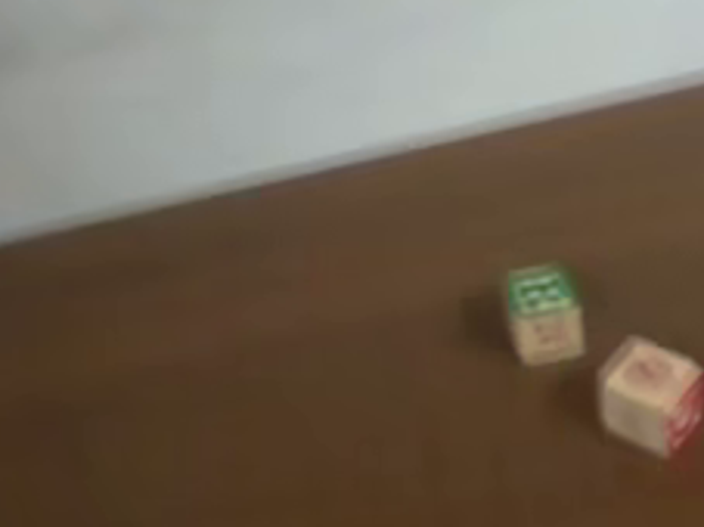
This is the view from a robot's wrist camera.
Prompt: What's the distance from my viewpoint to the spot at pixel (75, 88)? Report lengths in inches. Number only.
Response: 23.3

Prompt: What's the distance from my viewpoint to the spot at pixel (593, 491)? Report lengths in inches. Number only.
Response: 16.4

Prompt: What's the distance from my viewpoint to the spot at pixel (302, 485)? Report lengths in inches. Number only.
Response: 17.6

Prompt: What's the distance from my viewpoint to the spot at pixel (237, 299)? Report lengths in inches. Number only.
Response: 22.0

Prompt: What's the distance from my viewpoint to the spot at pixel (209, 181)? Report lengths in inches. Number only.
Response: 25.3

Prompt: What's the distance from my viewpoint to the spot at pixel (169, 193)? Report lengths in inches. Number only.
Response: 25.3

